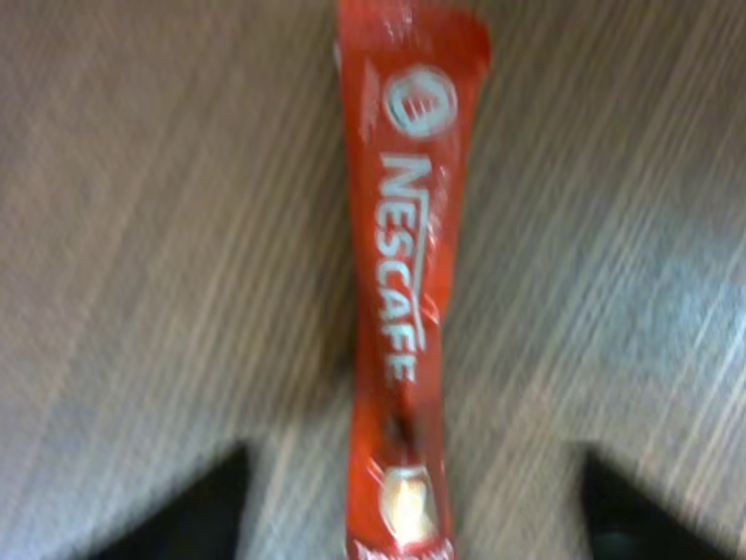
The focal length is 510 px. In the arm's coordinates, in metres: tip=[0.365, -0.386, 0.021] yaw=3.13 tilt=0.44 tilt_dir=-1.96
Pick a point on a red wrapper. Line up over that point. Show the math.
Red wrapper: pixel (414, 44)
Spot straight below the gripper: (405, 446)
Gap right in the image ≈ 0.002 m
Gap up in the image ≈ 0.081 m
Image right, in the arm's axes = (cos(yaw), sin(yaw)) = (cos(3.13), sin(3.13)) = (-1.000, 0.012)
Image up, in the arm's axes = (-sin(yaw), cos(yaw)) = (-0.012, -1.000)
Move = gap right × image right + gap up × image up = 0.002 × (-1.000, 0.012) + 0.081 × (-0.012, -1.000) = (-0.003, -0.081) m
Target = tip + move = (0.365, -0.386) + (-0.003, -0.081) = (0.362, -0.467) m
Length of the move = √((-0.003)² + (-0.081)²) = 0.081 m
Lined up before the move (within 0.02 m)? 0.081 ≥ 0.02, so no
